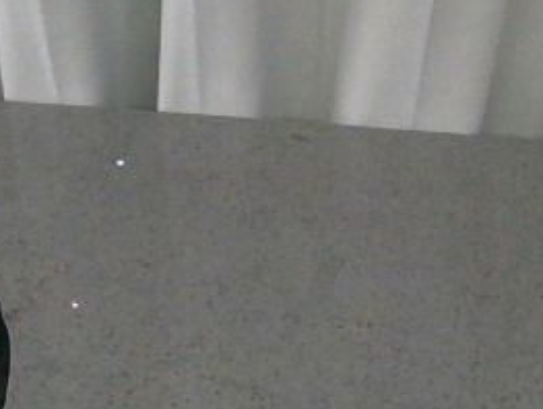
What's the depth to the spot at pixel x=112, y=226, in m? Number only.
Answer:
0.553
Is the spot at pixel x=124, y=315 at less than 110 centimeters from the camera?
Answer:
Yep
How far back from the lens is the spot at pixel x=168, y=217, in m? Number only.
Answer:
0.564
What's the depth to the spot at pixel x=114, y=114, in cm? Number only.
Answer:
67.8
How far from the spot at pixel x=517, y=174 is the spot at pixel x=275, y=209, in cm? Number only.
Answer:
19.1
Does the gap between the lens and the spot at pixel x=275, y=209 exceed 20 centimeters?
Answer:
Yep
